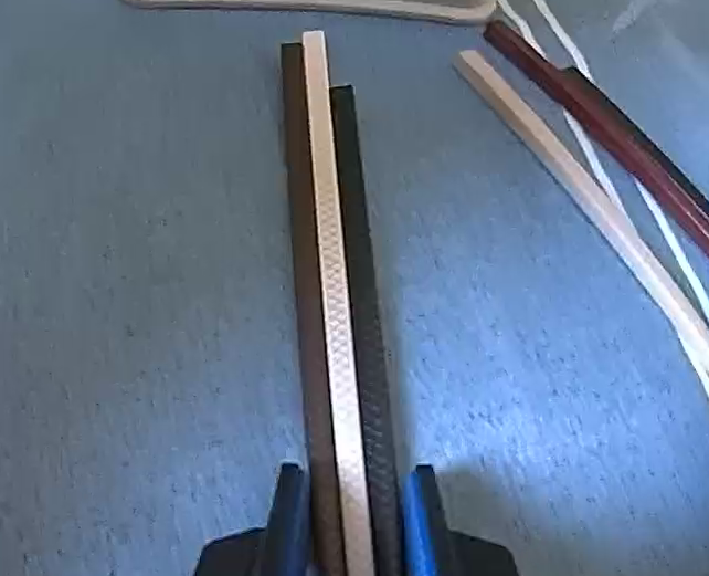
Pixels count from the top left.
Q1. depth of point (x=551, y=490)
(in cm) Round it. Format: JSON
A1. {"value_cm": 13}

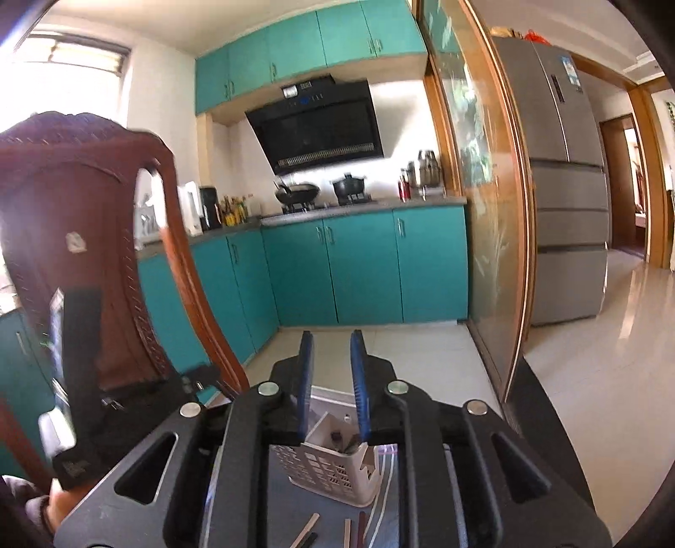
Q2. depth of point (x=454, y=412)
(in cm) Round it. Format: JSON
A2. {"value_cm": 7}

